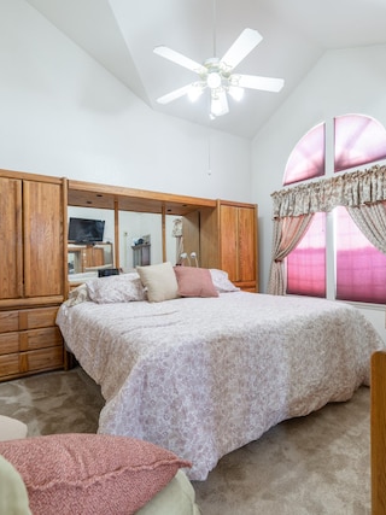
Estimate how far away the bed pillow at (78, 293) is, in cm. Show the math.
Opposite edges: (65, 302), (87, 294)
Real span ~ 23.2 cm
Span in the image = sqrt((87 - 65)**2 + (302 - 294)**2) = 23 px
Focal length ~ 290 px
Distance from the camera = focal length * real span / span in the image = 290 * 23.2 / 23 = 292.5 cm
